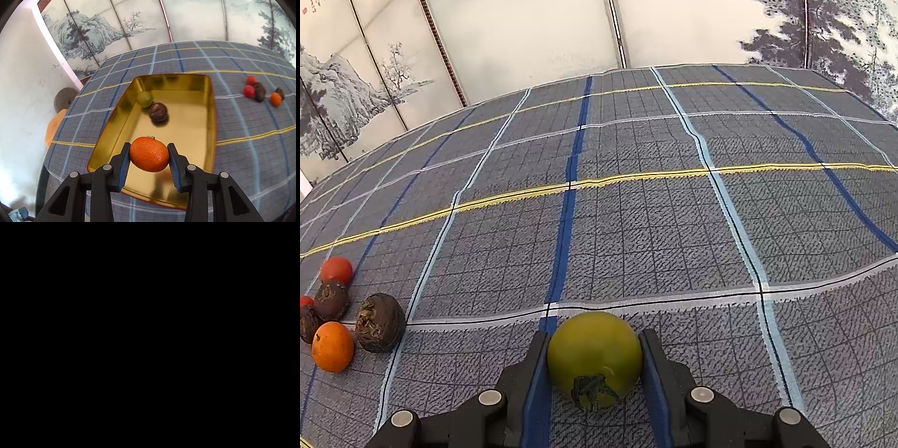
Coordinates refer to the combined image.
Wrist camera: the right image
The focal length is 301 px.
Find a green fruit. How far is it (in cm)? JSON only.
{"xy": [594, 359], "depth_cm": 9.7}
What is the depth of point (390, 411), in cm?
12.4
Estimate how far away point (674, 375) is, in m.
0.085
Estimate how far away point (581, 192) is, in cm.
20.8
